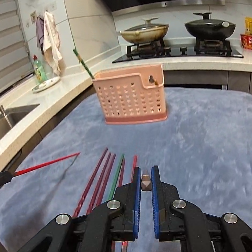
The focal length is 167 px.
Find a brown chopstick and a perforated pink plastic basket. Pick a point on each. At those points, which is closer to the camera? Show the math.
Brown chopstick: pixel (146, 183), depth ≈ 11.5 cm
Perforated pink plastic basket: pixel (131, 101), depth ≈ 43.0 cm
Depths: 11.5 < 43.0
Closer: brown chopstick
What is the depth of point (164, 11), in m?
1.039
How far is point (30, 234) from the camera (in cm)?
22.2
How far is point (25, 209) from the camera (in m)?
0.270
